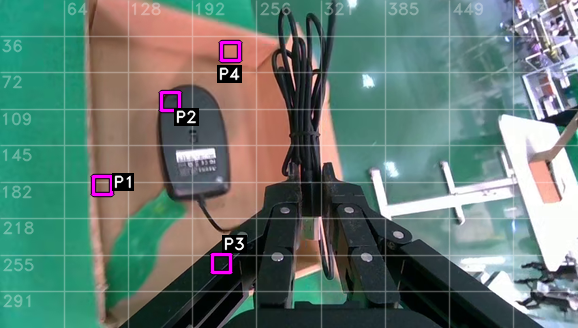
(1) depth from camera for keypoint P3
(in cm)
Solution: 8.6
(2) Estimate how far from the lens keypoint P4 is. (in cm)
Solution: 31.8
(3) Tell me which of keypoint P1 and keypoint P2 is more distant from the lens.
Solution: keypoint P2
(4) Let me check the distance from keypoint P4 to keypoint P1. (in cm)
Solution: 18.3
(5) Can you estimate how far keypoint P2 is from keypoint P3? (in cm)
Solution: 22.4
